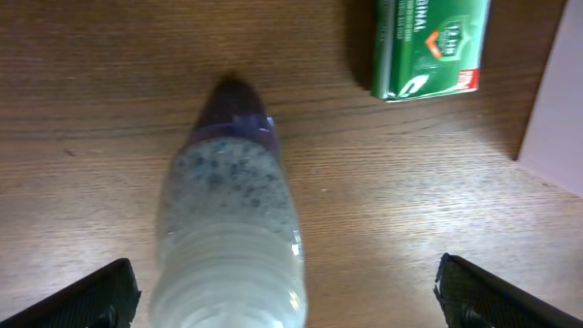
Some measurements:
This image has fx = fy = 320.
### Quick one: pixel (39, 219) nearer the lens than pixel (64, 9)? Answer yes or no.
No.

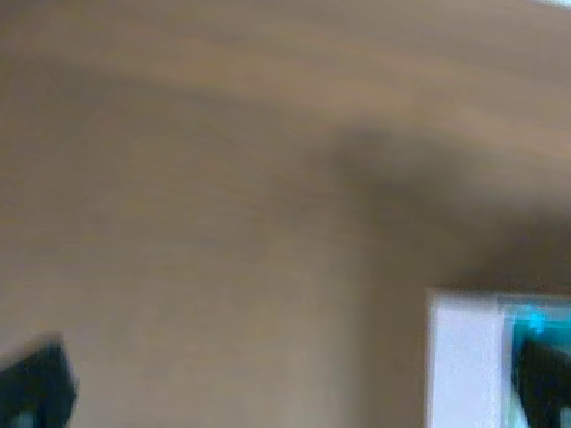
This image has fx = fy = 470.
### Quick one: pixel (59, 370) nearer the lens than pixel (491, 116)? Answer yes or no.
Yes.

